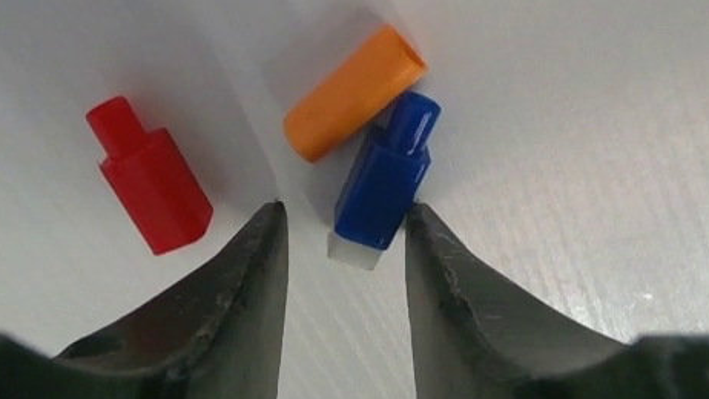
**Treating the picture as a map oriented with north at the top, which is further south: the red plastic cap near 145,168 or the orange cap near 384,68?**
the red plastic cap

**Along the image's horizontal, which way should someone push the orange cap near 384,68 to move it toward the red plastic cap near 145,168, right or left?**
left

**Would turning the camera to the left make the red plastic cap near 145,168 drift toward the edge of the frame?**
no

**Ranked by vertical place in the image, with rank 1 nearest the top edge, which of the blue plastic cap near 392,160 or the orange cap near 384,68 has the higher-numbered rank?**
the blue plastic cap

